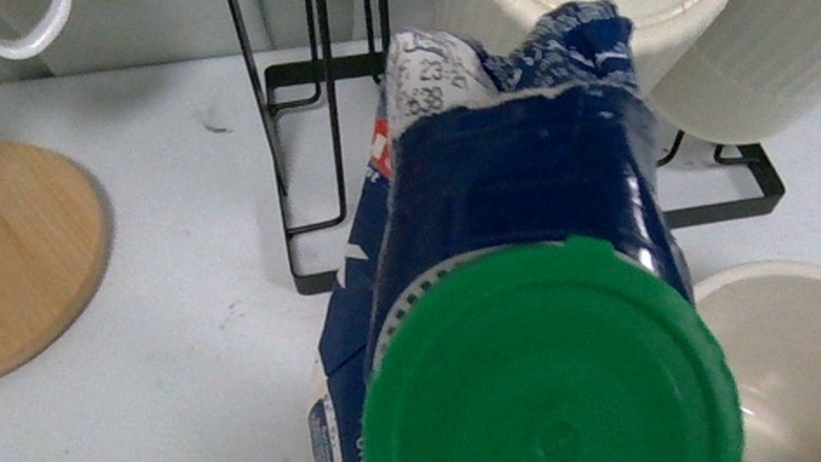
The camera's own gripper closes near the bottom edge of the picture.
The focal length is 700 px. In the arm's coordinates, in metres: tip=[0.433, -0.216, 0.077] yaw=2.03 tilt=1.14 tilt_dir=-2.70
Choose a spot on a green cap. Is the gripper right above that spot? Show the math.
Green cap: at (556, 461)
Where the gripper would land: (504, 459)
Error right in the image: about -0.002 m
Error up in the image: about -0.018 m
Image right, in the arm's axes = (cos(yaw), sin(yaw)) = (cos(2.03), sin(2.03)) = (-0.443, 0.896)
Image up, in the arm's axes = (-sin(yaw), cos(yaw)) = (-0.896, -0.443)
Move = error right * image right + error up * image up = -0.002 * (-0.443, 0.896) + (-0.018) * (-0.896, -0.443) = (0.017, 0.006) m
Target = tip + move = (0.433, -0.216) + (0.017, 0.006) = (0.450, -0.210) m
Distance to move = sqrt(0.017^2 + 0.006^2) = 0.018 m
Lined up (within 0.02 m)? 0.018 < 0.02, so yes
